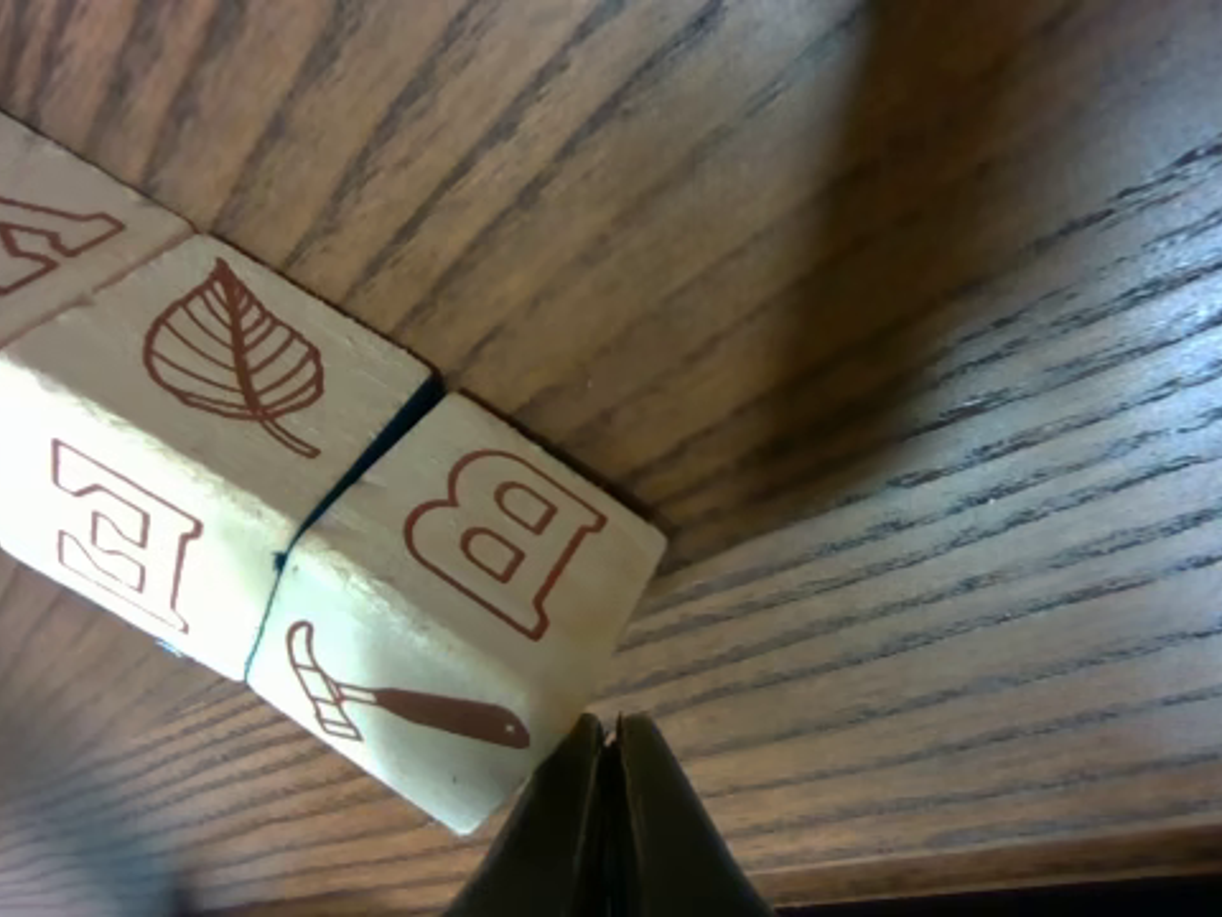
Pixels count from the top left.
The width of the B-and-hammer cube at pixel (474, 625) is 32 millimetres.
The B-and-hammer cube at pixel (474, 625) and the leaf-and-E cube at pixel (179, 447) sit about 33 millimetres from each other.
